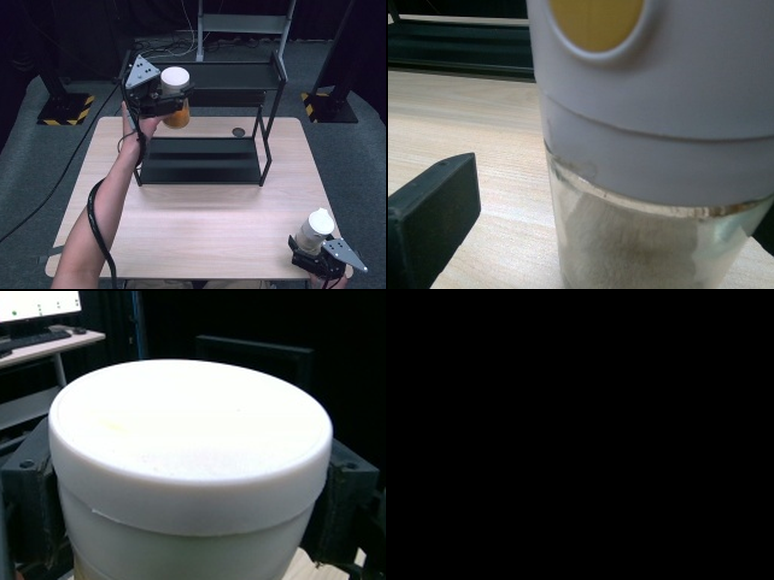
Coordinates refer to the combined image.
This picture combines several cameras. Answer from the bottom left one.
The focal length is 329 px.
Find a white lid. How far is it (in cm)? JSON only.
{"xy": [192, 440], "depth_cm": 6.4}
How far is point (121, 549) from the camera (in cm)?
6.4
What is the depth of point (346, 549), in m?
0.077
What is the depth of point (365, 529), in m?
0.072
